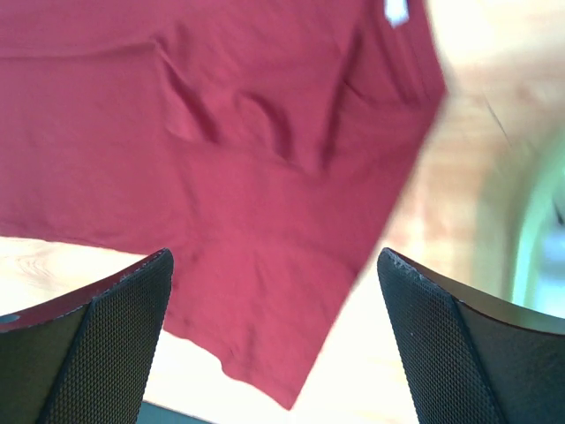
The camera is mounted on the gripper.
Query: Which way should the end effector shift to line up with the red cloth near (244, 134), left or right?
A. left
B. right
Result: A
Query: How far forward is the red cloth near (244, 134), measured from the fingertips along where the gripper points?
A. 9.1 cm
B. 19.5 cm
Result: B
